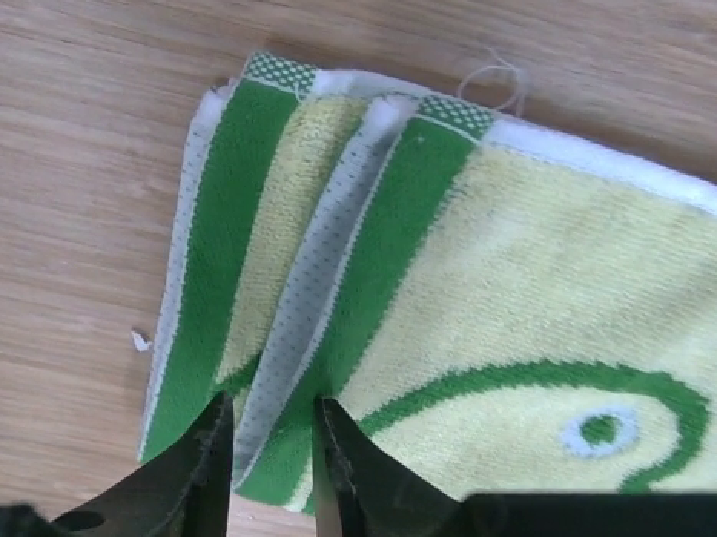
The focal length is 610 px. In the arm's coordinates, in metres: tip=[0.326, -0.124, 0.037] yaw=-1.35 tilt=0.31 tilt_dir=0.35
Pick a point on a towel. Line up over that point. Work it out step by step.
Towel: pixel (539, 310)
Going straight down, the gripper lands at: (278, 383)
Error right in the image ~ 0.064 m
Error up in the image ~ 0.023 m
Image right, in the arm's axes = (cos(yaw), sin(yaw)) = (cos(-1.35), sin(-1.35)) = (0.219, -0.976)
Image up, in the arm's axes = (-sin(yaw), cos(yaw)) = (0.976, 0.219)
Move = error right * image right + error up * image up = 0.064 * (0.219, -0.976) + 0.023 * (0.976, 0.219) = (0.036, -0.057) m
Goal = tip + move = (0.326, -0.124) + (0.036, -0.057) = (0.362, -0.181) m
Length of the move = sqrt(0.036**2 + (-0.057)**2) = 0.067 m
Lined up before the move (within 0.02 m)? 0.067 >= 0.02, so no
